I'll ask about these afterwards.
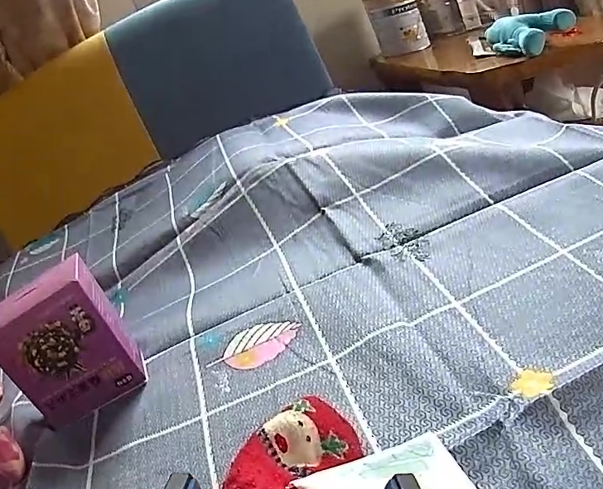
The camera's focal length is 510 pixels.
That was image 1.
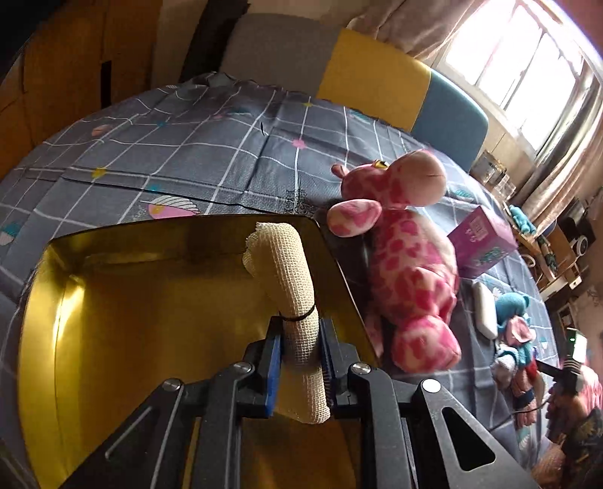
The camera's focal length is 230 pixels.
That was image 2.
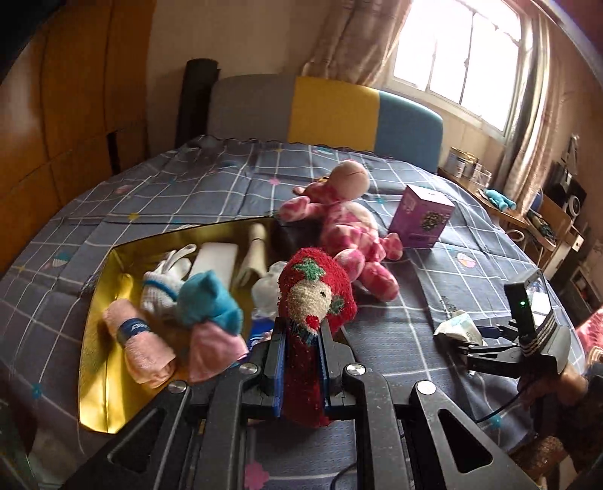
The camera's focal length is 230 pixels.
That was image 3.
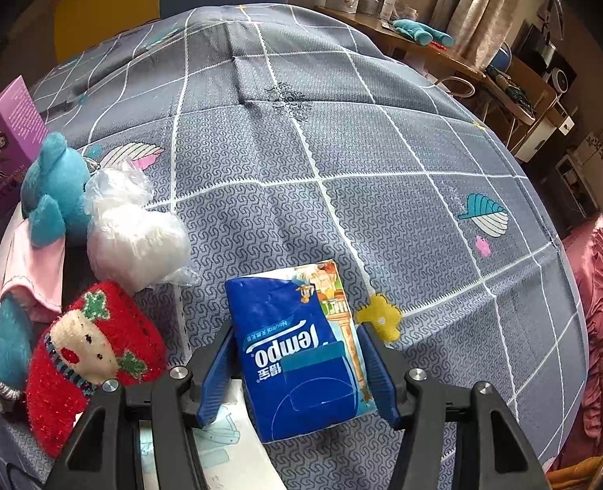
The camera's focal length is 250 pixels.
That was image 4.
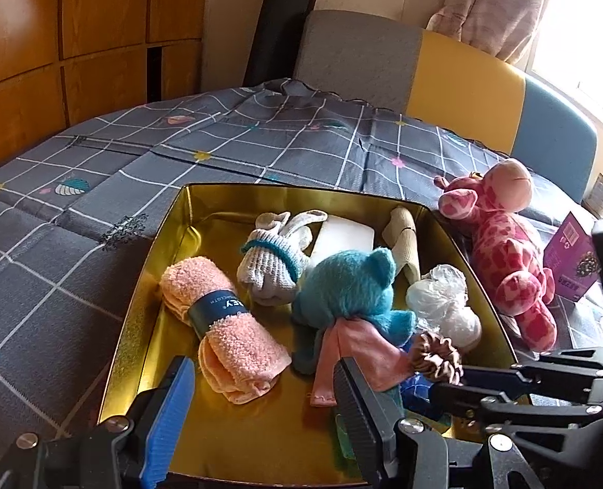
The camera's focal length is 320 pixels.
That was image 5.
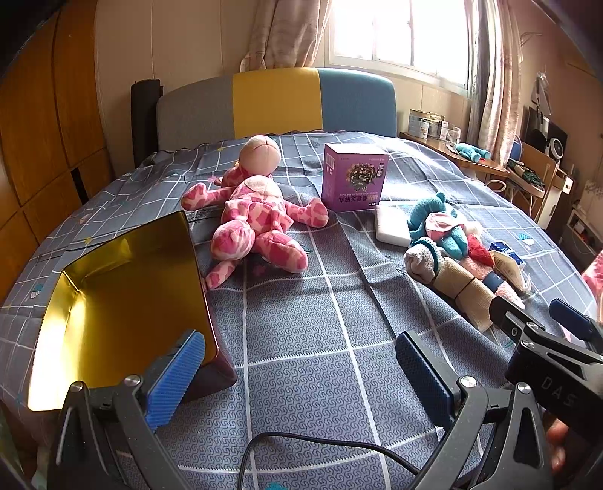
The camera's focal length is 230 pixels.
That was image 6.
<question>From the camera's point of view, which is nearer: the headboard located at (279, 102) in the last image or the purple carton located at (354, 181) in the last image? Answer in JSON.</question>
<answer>{"result": "purple carton"}</answer>
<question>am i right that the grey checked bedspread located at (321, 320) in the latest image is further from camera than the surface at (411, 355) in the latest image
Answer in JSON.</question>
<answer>{"result": true}</answer>
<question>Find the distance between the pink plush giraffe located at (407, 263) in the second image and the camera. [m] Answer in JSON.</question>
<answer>{"result_m": 0.185}</answer>
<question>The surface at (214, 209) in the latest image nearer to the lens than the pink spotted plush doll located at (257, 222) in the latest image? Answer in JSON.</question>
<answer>{"result": false}</answer>
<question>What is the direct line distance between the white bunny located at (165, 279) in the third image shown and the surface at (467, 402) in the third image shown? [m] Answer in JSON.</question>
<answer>{"result_m": 0.411}</answer>
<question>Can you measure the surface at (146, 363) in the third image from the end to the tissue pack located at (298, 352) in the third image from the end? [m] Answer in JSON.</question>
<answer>{"result_m": 0.068}</answer>
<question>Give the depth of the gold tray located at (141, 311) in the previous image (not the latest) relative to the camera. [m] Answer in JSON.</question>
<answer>{"result_m": 0.196}</answer>
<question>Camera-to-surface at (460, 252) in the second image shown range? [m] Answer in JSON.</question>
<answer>{"result_m": 0.294}</answer>
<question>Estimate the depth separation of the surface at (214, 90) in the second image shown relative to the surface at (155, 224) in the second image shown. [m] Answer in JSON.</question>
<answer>{"result_m": 0.352}</answer>
